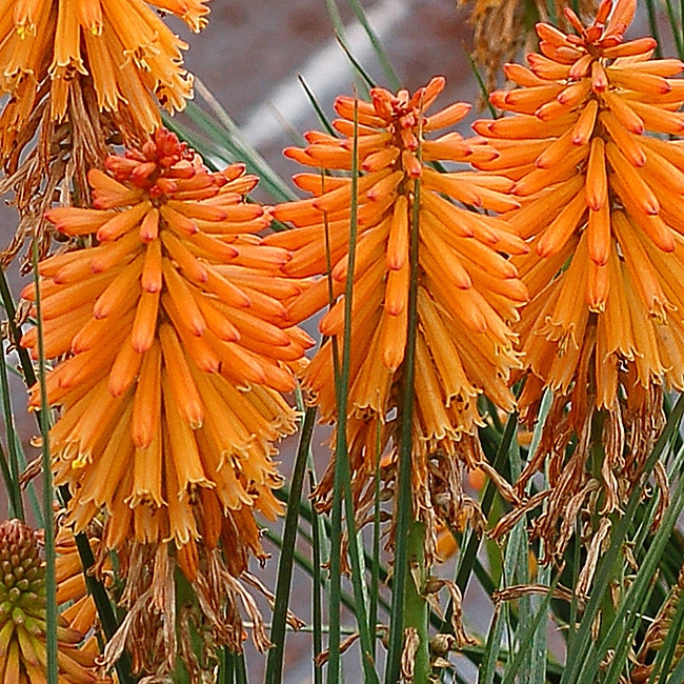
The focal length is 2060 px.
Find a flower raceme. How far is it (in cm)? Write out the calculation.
Pixel: (384, 269)
Endpoints: (378, 89), (425, 475)
Apparent size = sqrt((425 - 378)^2 + (475 - 89)^2) = 389 px
True size ≈ 11.0 cm
Distance = focal length * true size / apparent size = 2060 * 11.0 / 389 = 58.3 cm
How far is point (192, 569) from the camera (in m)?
0.58
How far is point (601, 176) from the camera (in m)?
0.61
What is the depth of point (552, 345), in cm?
62.7
